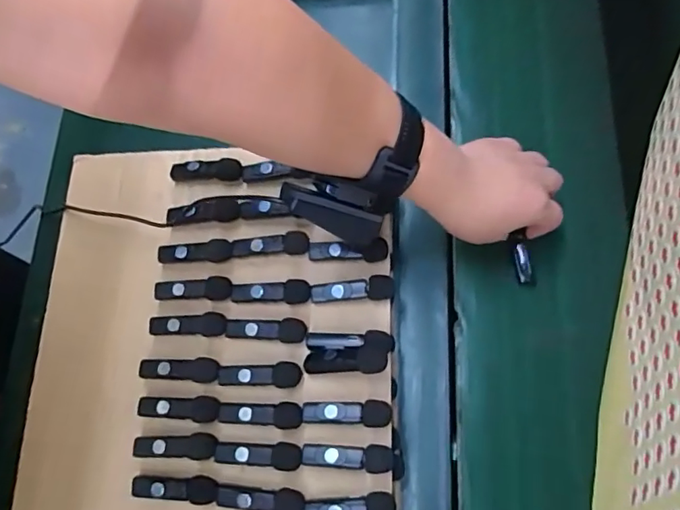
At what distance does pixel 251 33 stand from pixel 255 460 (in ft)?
0.961

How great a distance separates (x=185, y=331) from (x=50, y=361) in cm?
13.5

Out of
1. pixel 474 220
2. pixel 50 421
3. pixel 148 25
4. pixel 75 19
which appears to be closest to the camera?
pixel 75 19

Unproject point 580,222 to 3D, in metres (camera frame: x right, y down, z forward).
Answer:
(0.208, -0.028, 0.458)

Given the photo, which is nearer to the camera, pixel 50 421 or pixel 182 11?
pixel 182 11

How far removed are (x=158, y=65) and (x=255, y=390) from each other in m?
0.258

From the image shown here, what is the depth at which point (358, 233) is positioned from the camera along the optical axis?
0.375 meters

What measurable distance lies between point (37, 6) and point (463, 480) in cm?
42.2

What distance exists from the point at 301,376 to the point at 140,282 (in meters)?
0.166

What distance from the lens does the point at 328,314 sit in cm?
43.0

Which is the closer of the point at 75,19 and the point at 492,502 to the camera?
the point at 75,19

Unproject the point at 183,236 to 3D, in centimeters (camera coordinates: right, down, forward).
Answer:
(-13.7, -1.6, 46.4)

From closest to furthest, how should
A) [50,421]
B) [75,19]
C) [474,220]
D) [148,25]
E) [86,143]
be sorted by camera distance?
[75,19], [148,25], [474,220], [50,421], [86,143]

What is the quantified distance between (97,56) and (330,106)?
0.123 meters

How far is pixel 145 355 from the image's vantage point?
431 mm

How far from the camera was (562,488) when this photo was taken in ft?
1.359

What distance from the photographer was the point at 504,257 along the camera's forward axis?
1.550ft

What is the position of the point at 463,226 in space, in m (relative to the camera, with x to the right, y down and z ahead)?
(0.094, -0.022, 0.402)

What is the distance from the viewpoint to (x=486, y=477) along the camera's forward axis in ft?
1.413

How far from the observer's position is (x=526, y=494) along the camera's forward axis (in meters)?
0.419

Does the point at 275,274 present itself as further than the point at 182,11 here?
Yes

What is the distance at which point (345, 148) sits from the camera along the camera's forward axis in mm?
313

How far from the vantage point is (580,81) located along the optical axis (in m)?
0.486
